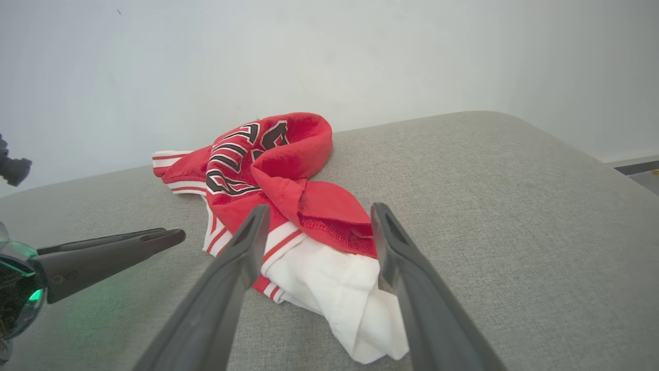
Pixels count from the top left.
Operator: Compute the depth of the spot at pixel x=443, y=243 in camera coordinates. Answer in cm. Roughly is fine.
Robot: Its depth is about 20 centimetres.
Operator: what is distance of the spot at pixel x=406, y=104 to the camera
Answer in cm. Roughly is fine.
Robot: I'd estimate 57 centimetres.
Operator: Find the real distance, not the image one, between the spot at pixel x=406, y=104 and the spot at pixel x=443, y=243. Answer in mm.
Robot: My estimate is 454 millimetres.
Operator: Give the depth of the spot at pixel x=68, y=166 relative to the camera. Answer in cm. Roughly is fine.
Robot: It's roughly 61 centimetres from the lens.
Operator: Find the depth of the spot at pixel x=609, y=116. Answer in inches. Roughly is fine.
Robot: Somewhere near 23 inches.
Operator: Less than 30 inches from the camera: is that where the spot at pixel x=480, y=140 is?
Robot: yes
